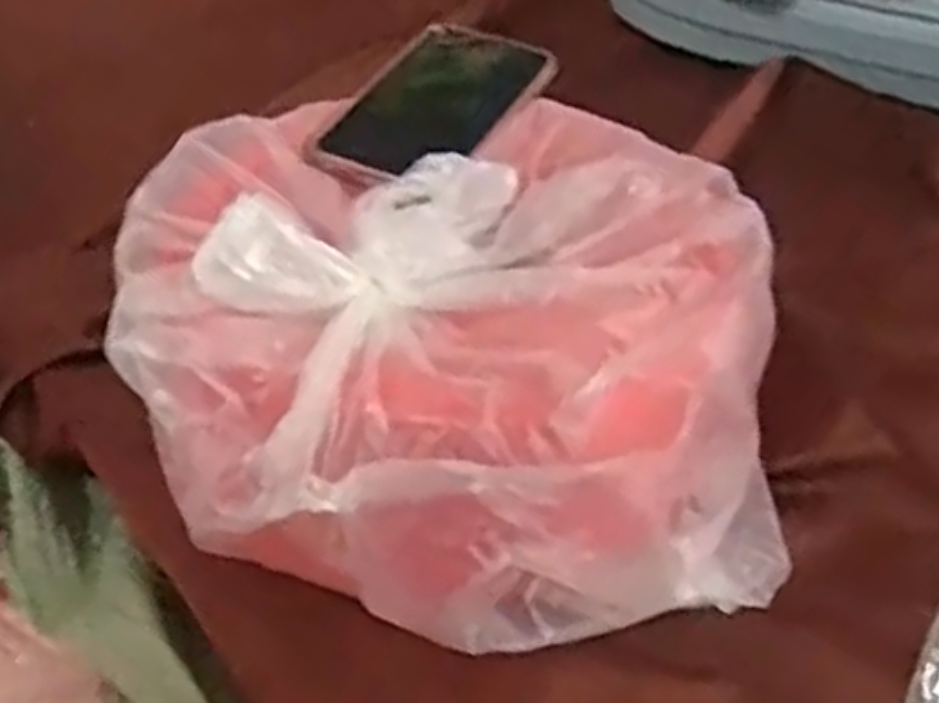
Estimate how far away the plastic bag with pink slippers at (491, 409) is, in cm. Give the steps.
Endpoints: (103, 348), (770, 348)
Real size ~ 31.3 cm
Size in pixels = 770 - 103 = 667 px
Focal length ~ 1180 px
Distance = focal length * real size / size in pixels = 1180 * 31.3 / 667 = 55.4 cm
